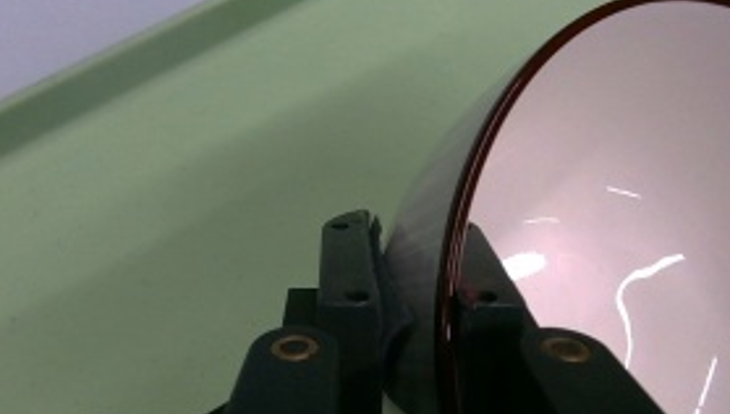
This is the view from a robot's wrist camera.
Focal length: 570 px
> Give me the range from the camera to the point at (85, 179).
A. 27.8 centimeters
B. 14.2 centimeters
B.
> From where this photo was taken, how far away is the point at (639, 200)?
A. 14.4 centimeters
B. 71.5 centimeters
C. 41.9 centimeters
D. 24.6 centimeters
A.
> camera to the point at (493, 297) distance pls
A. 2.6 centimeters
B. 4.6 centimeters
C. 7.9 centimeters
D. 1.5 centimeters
C.
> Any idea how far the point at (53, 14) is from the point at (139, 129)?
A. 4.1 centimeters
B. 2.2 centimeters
A.
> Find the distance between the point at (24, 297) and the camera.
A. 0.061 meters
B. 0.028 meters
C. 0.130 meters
C.
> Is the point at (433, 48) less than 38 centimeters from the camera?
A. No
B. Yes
B.
